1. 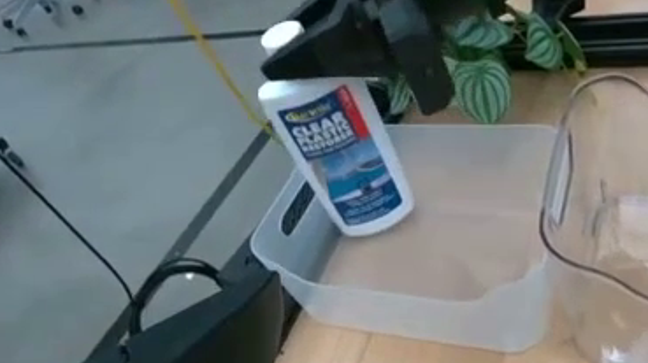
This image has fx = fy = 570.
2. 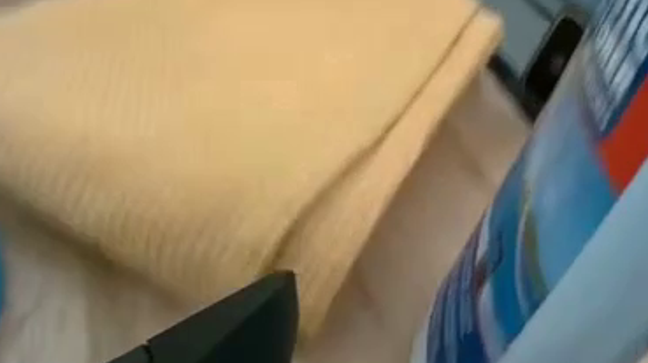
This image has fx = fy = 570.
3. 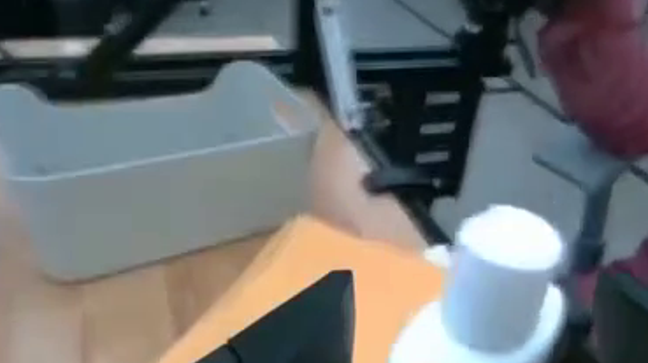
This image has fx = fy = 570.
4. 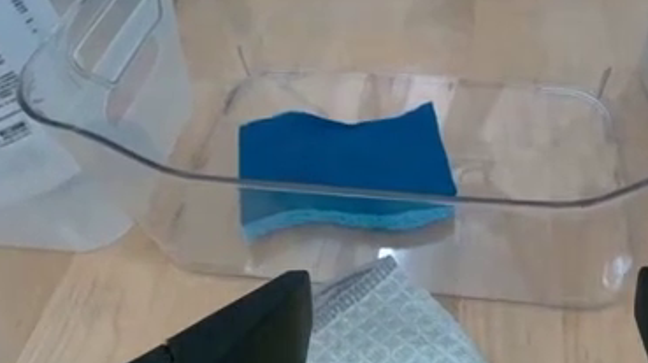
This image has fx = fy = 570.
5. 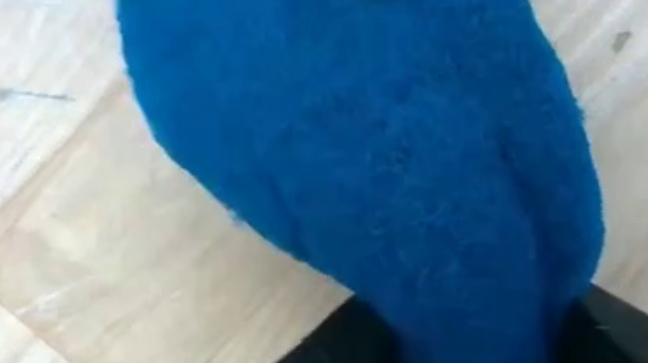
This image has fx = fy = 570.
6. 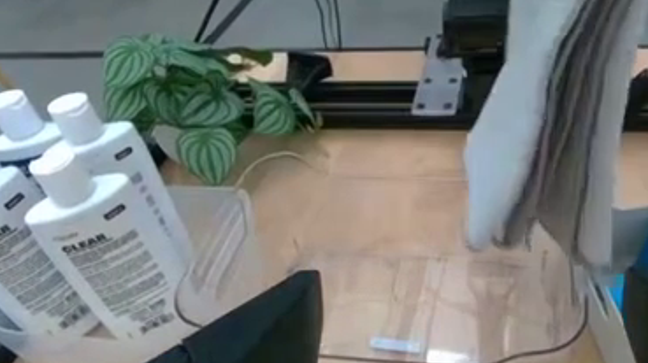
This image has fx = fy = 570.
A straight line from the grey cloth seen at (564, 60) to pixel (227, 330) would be 0.20 m long.
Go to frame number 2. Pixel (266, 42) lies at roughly 0.21 m from the camera.
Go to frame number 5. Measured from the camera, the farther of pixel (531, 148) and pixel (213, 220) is pixel (213, 220).
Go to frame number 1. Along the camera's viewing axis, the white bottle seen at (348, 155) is 0.41 m out.
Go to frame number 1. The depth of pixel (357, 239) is 0.47 m.
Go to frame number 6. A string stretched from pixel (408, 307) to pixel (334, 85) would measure 0.33 m.
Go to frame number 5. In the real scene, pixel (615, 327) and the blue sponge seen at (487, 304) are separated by 0.02 m, point to point.
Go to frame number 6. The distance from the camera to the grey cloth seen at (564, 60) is 0.23 m.
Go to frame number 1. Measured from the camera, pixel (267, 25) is 3.01 m away.
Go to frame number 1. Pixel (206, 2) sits 3.58 m from the camera.
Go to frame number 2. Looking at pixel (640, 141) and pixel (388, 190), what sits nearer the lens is pixel (640, 141).
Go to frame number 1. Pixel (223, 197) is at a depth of 2.10 m.
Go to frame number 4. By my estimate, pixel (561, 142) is 0.30 m from the camera.
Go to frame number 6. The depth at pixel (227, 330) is 0.08 m.
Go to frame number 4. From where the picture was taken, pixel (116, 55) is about 0.26 m away.
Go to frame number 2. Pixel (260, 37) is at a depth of 0.21 m.
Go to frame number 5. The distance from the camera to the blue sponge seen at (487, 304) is 0.08 m.
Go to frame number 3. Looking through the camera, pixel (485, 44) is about 0.71 m away.
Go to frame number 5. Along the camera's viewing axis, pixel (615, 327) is 0.07 m out.
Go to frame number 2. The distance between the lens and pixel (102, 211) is 0.14 m.
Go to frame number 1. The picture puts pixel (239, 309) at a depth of 0.09 m.
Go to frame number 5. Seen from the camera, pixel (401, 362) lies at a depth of 0.08 m.
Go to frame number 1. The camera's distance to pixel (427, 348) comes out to 0.37 m.
